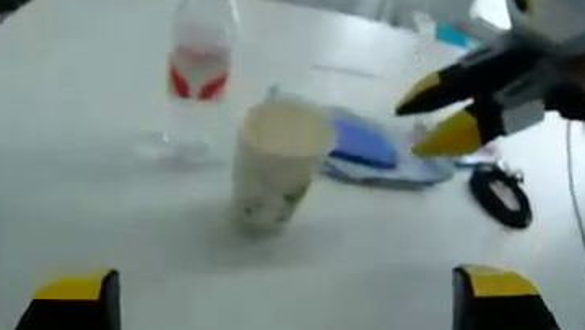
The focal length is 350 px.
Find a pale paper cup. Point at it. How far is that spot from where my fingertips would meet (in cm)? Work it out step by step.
Where the fingertips would meet: at (270, 260), depth ≈ 12.4 cm
Pale paper cup: at (285, 140), depth ≈ 23.3 cm
Ahead = object depth - fingertip depth = 23.3 - 12.4 = 10.9 cm
Right of the fingertips ≈ 0.8 cm
Down from the fingertips ≈ -4.1 cm
Straight-line distance = sqrt(ahead^2 + right^2 + down^2) = sqrt(10.9^2 + 0.8^2 + (-4.1)^2) = 11.7 cm
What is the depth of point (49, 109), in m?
0.31
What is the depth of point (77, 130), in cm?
29.2
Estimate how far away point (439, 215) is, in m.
0.32
